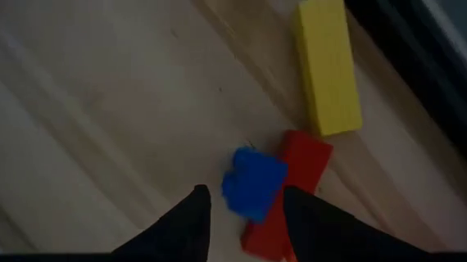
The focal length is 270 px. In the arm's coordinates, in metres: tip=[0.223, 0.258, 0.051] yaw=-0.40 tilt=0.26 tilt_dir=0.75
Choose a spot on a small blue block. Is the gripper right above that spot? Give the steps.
Small blue block: pixel (253, 182)
Going straight down, the gripper lands at: (237, 179)
Gap right in the image ≈ 0.008 m
Gap up in the image ≈ -0.002 m
Image right, in the arm's axes = (cos(yaw), sin(yaw)) = (cos(-0.40), sin(-0.40)) = (0.921, -0.389)
Image up, in the arm's axes = (-sin(yaw), cos(yaw)) = (0.389, 0.921)
Move = gap right · image right + gap up · image up = 0.008 · (0.921, -0.389) + (-0.002) · (0.389, 0.921) = (0.007, -0.005) m
Goal = tip + move = (0.223, 0.258) + (0.007, -0.005) = (0.230, 0.253) m
Length of the move = √(0.007² + (-0.005)²) = 0.009 m
Lined up (within 0.02 m)? 0.009 < 0.02, so yes
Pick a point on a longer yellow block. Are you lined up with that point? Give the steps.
Longer yellow block: pixel (328, 65)
Going straight down, the gripper lands at: (237, 179)
Gap right in the image ≈ 0.050 m
Gap up in the image ≈ 0.060 m
Image right, in the arm's axes = (cos(yaw), sin(yaw)) = (cos(-0.40), sin(-0.40)) = (0.921, -0.389)
Image up, in the arm's axes = (-sin(yaw), cos(yaw)) = (0.389, 0.921)
Move = gap right · image right + gap up · image up = 0.050 · (0.921, -0.389) + 0.060 · (0.389, 0.921) = (0.069, 0.036) m
Goal = tip + move = (0.223, 0.258) + (0.069, 0.036) = (0.292, 0.294) m
Length of the move = √(0.069² + 0.036²) = 0.078 m
Lined up (within 0.02 m)? 0.078 ≥ 0.02, so no
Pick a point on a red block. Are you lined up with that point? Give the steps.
Red block: pixel (298, 164)
Going straight down, the gripper lands at: (237, 179)
Gap right in the image ≈ 0.035 m
Gap up in the image ≈ 0.006 m
Image right, in the arm's axes = (cos(yaw), sin(yaw)) = (cos(-0.40), sin(-0.40)) = (0.921, -0.389)
Image up, in the arm's axes = (-sin(yaw), cos(yaw)) = (0.389, 0.921)
Move = gap right · image right + gap up · image up = 0.035 · (0.921, -0.389) + 0.006 · (0.389, 0.921) = (0.035, -0.008) m
Goal = tip + move = (0.223, 0.258) + (0.035, -0.008) = (0.258, 0.250) m
Length of the move = √(0.035² + (-0.008)²) = 0.036 m
Lined up (within 0.02 m)? 0.036 ≥ 0.02, so no
